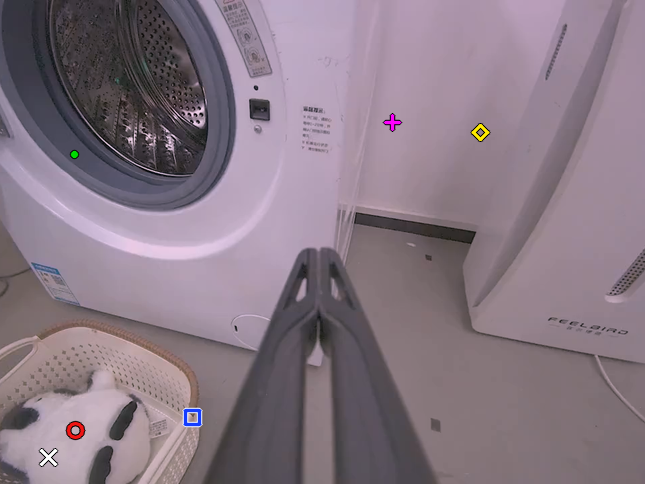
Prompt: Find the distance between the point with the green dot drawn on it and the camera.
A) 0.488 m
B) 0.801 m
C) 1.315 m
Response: A

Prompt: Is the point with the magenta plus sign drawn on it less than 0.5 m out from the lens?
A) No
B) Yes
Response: A

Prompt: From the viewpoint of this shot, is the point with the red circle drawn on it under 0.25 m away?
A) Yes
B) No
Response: B

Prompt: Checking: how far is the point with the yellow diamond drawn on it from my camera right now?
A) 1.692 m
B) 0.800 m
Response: B

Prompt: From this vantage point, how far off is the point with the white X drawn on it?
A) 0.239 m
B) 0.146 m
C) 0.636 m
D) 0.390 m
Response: D

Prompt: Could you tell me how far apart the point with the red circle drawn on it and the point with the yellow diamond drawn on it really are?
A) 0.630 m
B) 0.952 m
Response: B

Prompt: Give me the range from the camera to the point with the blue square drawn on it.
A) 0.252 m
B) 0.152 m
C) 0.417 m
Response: C

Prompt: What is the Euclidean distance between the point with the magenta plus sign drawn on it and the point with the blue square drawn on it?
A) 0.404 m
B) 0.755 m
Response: B

